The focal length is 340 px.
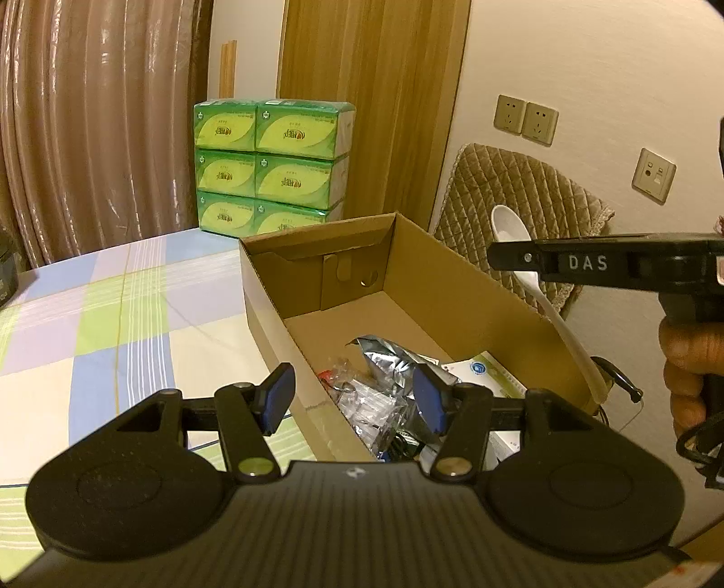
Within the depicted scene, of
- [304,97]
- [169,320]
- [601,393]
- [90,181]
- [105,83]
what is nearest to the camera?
[601,393]

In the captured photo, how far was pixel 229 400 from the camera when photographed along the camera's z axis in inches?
3.46

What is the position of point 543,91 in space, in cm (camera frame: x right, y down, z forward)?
(40.8, -43.5, 56.7)

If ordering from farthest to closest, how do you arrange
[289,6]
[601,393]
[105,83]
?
[105,83], [289,6], [601,393]

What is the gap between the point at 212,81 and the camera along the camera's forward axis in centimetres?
90.7

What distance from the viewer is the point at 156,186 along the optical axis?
45.28 inches

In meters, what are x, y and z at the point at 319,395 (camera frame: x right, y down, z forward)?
(-0.024, 0.066, 0.203)

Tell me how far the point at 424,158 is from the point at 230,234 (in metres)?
0.538

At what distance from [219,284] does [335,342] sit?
0.197 m

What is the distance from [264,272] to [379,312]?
16.8cm

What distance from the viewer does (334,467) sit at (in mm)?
61

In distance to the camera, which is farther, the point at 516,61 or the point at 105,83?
the point at 105,83

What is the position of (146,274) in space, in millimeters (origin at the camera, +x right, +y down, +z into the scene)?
(-330, -25, 457)

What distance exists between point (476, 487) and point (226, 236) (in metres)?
0.594

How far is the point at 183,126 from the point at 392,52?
0.893 metres

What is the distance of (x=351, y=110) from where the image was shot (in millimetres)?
470

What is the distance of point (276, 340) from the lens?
10.53 inches

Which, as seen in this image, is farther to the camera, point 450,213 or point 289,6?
point 450,213

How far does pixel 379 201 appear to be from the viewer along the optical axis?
820 mm

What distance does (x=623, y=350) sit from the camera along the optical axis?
1.844ft

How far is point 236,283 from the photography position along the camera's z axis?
471 millimetres

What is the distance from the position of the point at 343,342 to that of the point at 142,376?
241 millimetres

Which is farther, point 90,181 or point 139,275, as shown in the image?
point 90,181
